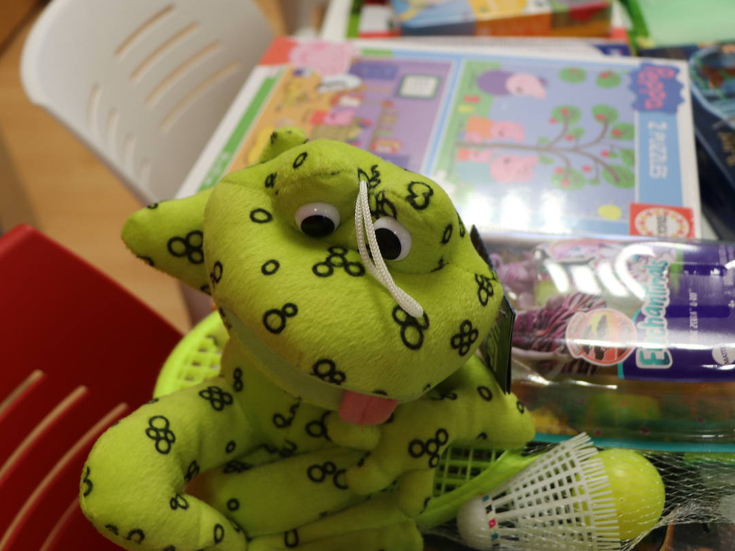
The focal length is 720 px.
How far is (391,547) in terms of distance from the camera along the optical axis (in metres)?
0.43

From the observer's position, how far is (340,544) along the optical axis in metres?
0.43

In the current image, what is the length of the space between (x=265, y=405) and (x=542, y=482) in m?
0.17

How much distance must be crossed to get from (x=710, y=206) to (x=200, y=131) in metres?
0.71

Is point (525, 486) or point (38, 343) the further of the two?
point (38, 343)

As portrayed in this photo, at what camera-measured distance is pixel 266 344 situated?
0.33 metres

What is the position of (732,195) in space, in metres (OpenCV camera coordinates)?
(0.33, -0.07, 0.66)

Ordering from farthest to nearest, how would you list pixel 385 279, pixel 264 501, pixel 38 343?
pixel 38 343
pixel 264 501
pixel 385 279

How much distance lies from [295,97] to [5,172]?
1.06m

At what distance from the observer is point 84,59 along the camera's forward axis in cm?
86

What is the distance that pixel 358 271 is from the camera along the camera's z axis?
0.32 m

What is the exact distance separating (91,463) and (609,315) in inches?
12.8

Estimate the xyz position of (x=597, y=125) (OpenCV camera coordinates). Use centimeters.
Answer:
(25, -16, 77)

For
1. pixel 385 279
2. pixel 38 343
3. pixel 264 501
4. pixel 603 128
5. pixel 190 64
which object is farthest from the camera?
pixel 190 64

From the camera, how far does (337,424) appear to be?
39 centimetres

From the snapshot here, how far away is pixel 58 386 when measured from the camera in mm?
650

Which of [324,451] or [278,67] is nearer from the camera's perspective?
[324,451]

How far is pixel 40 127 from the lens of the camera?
6.41 ft

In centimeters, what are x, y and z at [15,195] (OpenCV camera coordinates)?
(-81, -18, 165)

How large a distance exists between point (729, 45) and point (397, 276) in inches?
27.0

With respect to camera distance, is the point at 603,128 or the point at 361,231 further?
the point at 603,128

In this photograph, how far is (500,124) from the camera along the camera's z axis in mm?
783

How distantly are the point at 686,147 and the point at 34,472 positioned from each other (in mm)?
700
